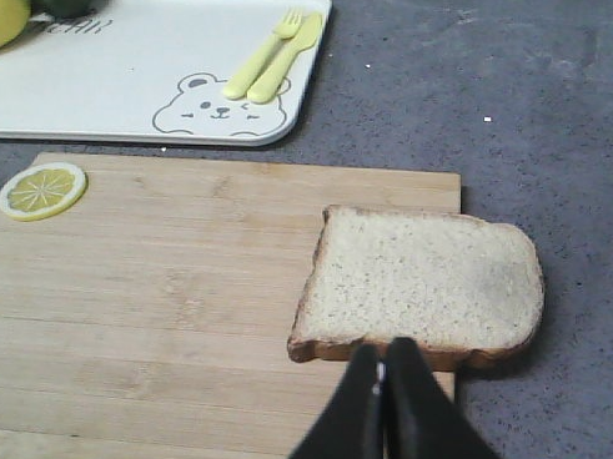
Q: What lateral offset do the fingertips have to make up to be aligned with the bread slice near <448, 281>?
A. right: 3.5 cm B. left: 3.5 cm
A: A
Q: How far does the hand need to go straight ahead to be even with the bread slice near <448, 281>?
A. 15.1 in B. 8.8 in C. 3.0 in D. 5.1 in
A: B
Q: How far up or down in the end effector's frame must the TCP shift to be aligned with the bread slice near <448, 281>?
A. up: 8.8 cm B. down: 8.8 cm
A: B
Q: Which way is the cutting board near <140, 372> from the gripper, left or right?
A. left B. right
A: A
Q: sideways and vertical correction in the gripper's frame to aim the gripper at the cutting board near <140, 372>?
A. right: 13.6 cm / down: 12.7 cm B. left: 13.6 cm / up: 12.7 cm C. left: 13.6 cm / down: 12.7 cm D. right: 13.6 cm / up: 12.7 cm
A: C
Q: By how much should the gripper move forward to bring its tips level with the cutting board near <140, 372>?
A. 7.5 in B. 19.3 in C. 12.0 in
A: A
